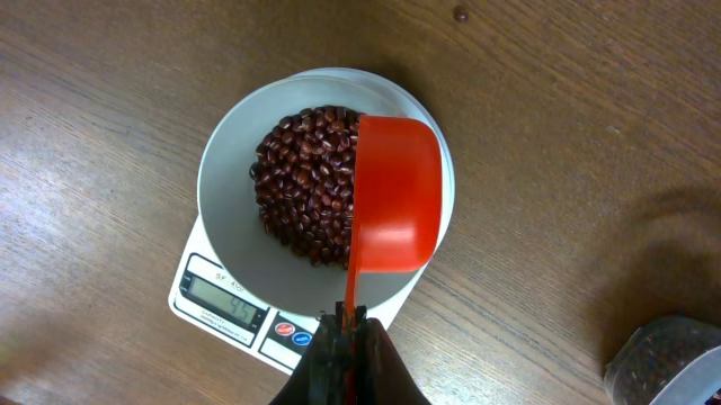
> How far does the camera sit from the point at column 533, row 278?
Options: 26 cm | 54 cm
26 cm
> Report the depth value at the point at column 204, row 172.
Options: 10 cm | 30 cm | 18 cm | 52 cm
18 cm
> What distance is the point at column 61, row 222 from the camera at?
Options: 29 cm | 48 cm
29 cm
